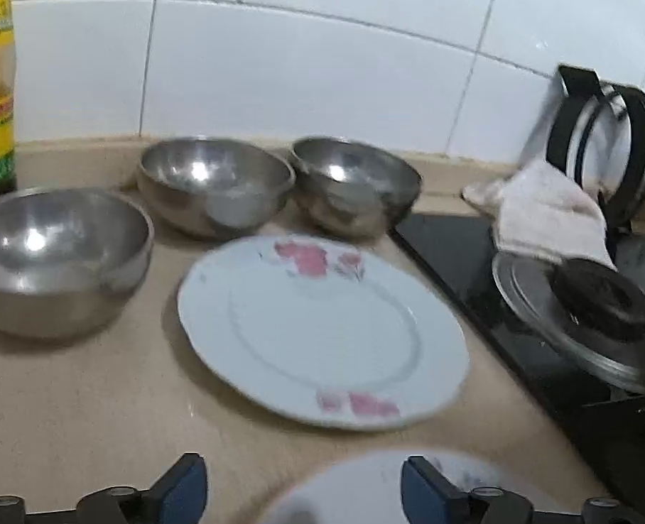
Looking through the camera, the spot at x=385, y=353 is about 309 millimetres away.
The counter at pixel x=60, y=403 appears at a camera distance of 228 millimetres.
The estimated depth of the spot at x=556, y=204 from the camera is 553 millimetres.
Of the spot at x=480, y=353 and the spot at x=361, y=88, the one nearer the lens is the spot at x=480, y=353.
